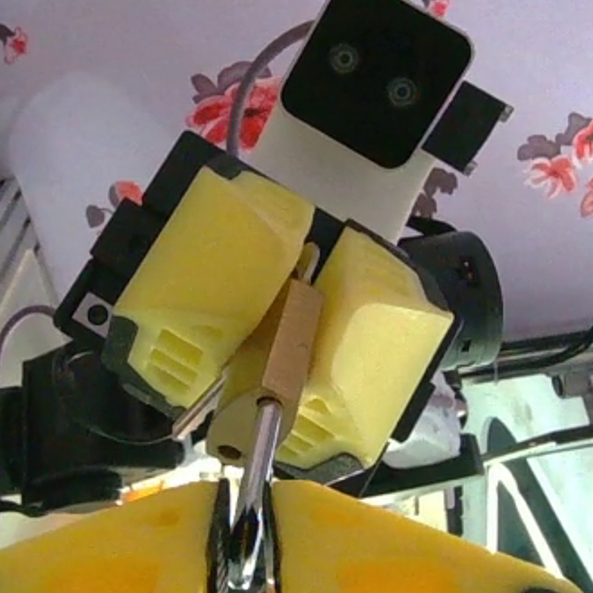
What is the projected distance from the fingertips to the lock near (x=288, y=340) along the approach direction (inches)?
About 1.0 in along the axis.
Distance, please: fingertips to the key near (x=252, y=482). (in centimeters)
Something like 0.2 cm.
